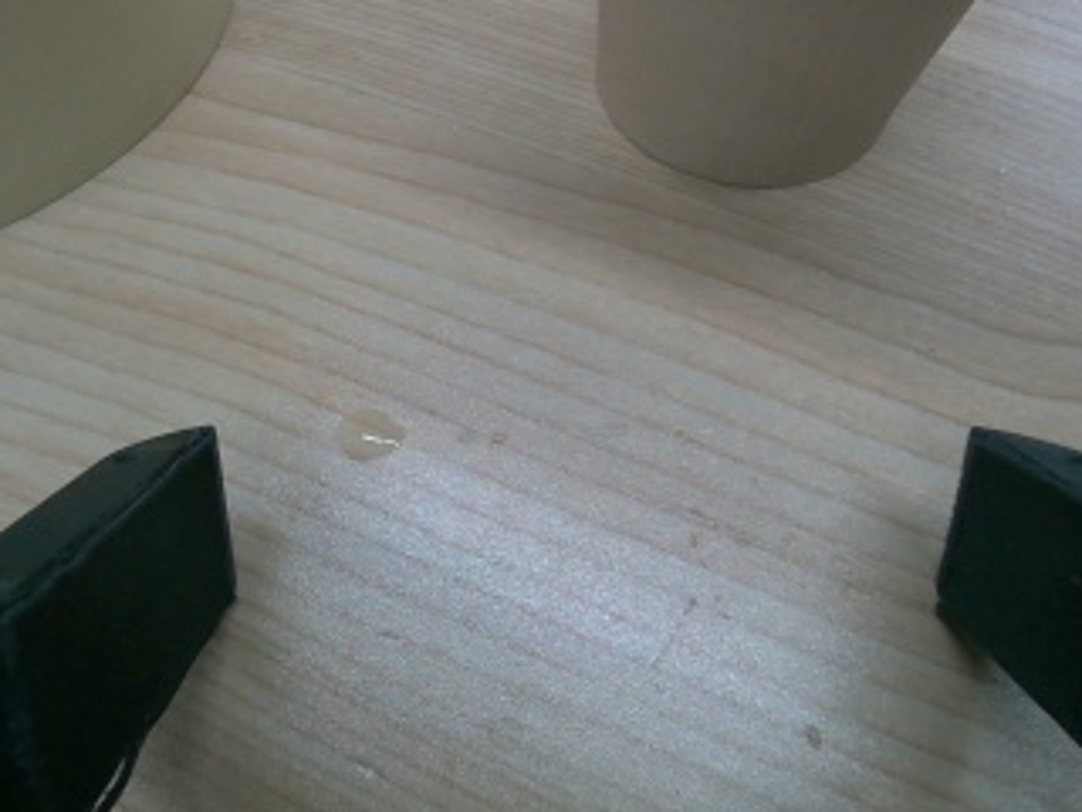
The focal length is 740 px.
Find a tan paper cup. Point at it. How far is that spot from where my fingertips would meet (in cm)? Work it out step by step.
Where the fingertips would meet: pixel (576, 462), depth ≈ 11.2 cm
Tan paper cup: pixel (752, 86), depth ≈ 10.8 cm
Forward = object depth − fingertip depth = 10.8 − 11.2 = -0.4 cm
Right of the fingertips ≈ 2.6 cm
Down from the fingertips ≈ -5.6 cm
Straight-line distance = √(forward² + right² + down²) = √((-0.4)² + 2.6² + (-5.6)²) = 6.2 cm
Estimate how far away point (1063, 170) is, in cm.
13.0
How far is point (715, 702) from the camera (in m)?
0.09
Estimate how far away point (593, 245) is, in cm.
12.3
